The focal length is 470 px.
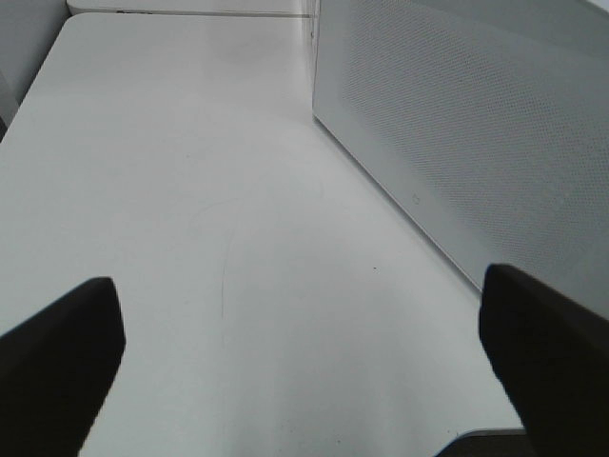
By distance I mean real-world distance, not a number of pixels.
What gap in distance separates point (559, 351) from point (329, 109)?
17.18 inches

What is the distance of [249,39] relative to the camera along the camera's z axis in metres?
0.651

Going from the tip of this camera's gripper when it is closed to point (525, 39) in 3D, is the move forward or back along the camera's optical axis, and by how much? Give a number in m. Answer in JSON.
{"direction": "forward", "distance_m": 0.156}

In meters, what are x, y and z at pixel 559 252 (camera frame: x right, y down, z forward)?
(0.168, 0.029, 0.310)

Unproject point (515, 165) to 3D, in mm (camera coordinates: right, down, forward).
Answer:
(142, -28, 316)

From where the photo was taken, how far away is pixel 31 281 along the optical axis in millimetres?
395

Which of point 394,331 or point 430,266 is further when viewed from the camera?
point 430,266

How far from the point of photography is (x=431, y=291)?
15.85 inches

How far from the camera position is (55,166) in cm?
48.3

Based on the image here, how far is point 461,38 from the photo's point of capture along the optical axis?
1.043ft

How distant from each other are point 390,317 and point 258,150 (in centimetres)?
22.9

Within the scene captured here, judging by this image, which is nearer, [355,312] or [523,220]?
[523,220]

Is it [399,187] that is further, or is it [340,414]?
[399,187]

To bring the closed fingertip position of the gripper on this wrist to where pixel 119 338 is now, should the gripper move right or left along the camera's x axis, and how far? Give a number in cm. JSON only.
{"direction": "left", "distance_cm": 4.6}

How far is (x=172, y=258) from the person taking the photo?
41.5 cm

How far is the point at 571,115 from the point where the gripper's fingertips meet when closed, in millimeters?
229

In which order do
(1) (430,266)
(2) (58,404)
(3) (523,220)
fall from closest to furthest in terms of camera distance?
(2) (58,404) → (3) (523,220) → (1) (430,266)

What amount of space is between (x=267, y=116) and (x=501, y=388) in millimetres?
362

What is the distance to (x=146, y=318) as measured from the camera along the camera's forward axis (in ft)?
1.236

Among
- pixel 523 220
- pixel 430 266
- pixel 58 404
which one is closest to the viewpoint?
pixel 58 404

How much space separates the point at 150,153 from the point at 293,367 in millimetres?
276

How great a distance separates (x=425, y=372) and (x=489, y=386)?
1.85 inches

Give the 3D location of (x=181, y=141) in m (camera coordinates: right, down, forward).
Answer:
(-0.133, -0.072, 0.514)

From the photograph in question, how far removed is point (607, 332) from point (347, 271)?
12.91 inches

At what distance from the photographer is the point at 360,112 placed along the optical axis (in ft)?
1.495

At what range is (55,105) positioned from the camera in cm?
54.4

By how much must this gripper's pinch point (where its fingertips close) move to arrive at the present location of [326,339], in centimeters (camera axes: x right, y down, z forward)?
(1.9, 7.2, 25.0)
